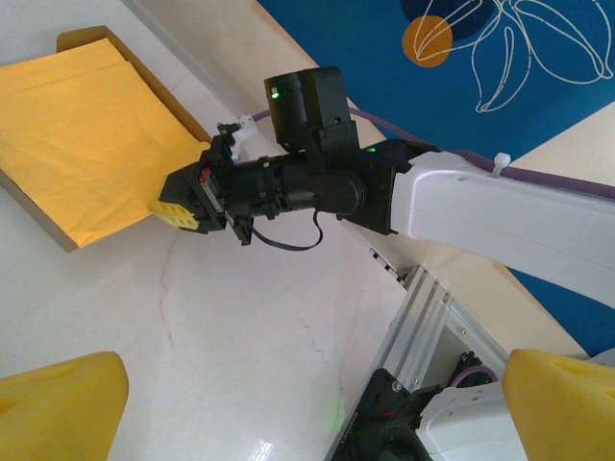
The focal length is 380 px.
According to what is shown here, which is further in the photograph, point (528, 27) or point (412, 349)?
point (412, 349)

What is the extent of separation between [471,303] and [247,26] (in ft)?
1.955

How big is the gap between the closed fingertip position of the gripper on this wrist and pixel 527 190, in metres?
0.191

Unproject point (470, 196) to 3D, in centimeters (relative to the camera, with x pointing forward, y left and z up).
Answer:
(24.5, -10.5, 2.2)

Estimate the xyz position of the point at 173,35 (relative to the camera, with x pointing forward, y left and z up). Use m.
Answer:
(0.637, 0.229, 0.331)

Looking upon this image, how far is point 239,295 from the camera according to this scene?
48.2 centimetres

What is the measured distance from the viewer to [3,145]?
0.365 metres

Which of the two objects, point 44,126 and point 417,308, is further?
point 417,308

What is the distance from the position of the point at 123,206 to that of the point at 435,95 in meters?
0.407

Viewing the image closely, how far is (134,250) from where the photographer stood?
43.8 centimetres

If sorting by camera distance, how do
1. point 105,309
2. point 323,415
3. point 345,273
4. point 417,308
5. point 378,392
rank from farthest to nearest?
point 417,308
point 345,273
point 378,392
point 323,415
point 105,309

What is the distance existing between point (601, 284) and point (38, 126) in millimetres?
507

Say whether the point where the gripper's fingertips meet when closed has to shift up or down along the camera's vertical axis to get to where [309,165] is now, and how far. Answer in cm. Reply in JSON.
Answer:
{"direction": "up", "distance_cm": 9.2}

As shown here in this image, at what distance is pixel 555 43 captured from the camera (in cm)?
40.0

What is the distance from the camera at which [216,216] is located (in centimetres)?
36.5

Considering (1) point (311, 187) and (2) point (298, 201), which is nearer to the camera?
(1) point (311, 187)

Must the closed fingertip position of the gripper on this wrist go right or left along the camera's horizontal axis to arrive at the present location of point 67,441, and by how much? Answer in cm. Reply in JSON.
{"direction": "left", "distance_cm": 4.9}

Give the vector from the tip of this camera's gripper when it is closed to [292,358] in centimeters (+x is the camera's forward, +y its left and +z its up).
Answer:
(38.9, 2.1, -13.0)

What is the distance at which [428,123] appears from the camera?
0.521 m

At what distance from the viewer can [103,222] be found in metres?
0.382

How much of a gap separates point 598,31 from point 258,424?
0.551 meters

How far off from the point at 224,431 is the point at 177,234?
0.770 feet

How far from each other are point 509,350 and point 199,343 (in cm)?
56.7

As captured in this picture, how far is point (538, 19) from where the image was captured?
0.396 metres

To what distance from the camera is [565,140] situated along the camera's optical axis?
44.9 cm

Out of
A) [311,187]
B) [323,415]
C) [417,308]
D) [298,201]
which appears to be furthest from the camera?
[417,308]

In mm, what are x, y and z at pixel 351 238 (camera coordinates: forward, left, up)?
(621, -71, -14)
